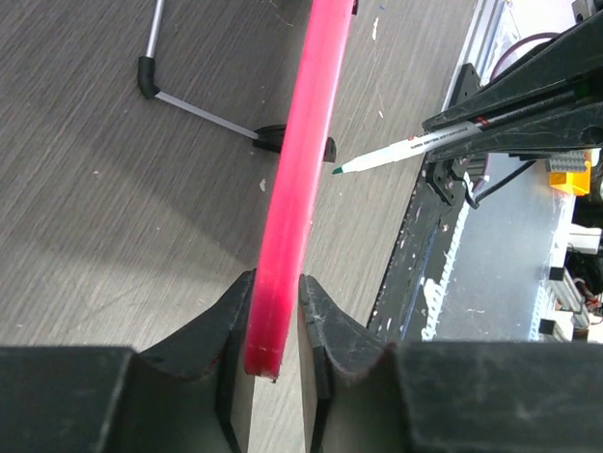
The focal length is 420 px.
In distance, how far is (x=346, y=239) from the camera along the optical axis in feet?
1.361

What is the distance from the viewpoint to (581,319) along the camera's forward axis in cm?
95.8

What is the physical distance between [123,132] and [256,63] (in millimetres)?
128

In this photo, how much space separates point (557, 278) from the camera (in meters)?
0.851

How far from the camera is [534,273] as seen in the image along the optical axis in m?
0.799

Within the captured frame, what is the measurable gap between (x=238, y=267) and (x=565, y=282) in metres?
0.788

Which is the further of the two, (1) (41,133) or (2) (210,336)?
(1) (41,133)

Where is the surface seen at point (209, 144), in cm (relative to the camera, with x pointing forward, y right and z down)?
(30.4, -6.8, -6.0)

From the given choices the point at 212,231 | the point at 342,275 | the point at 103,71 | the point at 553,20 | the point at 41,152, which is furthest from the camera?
the point at 553,20

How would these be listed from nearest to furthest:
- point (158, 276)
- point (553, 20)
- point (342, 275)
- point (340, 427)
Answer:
1. point (340, 427)
2. point (158, 276)
3. point (342, 275)
4. point (553, 20)

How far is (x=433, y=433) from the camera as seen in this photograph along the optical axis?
0.031 meters

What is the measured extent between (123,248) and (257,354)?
7.45 inches

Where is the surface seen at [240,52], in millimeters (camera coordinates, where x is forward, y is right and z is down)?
(323, -48, -135)

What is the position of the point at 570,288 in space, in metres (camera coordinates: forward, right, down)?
(0.869, 0.550, 0.126)

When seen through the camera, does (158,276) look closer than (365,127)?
Yes

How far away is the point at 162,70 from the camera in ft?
0.910

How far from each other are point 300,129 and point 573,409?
0.090m

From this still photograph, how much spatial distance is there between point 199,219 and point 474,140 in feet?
0.611

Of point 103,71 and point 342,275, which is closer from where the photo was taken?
point 103,71

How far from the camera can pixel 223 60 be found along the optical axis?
0.312 metres

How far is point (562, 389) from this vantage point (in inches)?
1.32

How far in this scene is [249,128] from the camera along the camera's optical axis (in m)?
0.330

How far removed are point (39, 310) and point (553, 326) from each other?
0.868 metres
